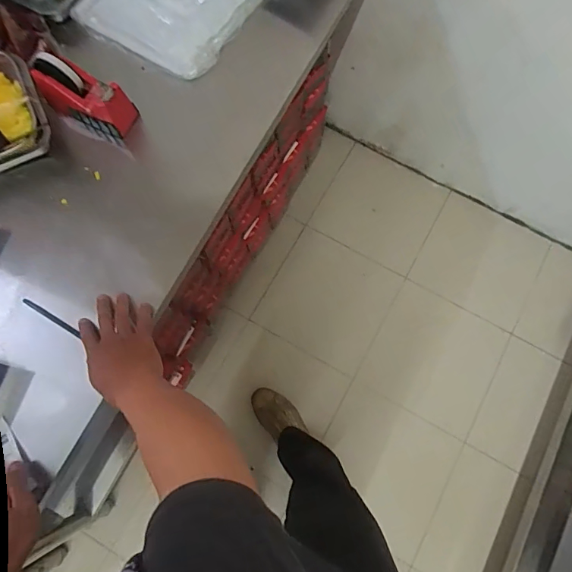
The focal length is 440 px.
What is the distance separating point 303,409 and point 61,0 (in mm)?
1296

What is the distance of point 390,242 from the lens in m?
1.589

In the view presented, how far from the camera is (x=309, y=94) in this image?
1.132m

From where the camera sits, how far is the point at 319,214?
1663 mm

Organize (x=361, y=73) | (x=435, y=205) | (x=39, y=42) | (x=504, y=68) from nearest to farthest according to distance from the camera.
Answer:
(x=39, y=42), (x=504, y=68), (x=361, y=73), (x=435, y=205)

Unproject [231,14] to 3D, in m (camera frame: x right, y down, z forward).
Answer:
(-0.107, -0.529, 0.865)

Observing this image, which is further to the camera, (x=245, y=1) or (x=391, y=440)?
(x=391, y=440)

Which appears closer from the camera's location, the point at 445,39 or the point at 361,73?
the point at 445,39

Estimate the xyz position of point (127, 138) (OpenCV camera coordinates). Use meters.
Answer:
(-0.291, -0.271, 0.816)

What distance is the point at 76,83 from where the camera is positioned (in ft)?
2.456

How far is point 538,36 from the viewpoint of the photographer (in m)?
1.038

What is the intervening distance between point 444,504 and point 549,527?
0.288m

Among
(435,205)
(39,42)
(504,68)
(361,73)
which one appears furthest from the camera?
(435,205)

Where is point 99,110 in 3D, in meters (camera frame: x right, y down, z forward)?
(-0.320, -0.301, 0.762)

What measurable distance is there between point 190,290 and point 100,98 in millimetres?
478

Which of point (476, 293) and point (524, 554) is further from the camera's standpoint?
point (476, 293)

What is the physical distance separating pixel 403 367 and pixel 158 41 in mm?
1189

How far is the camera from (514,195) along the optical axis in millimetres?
1479

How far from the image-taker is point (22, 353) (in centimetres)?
72.0

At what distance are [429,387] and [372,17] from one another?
45.08 inches

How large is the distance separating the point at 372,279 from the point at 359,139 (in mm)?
538

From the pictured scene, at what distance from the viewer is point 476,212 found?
5.072 feet

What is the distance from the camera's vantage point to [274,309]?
1.508 metres
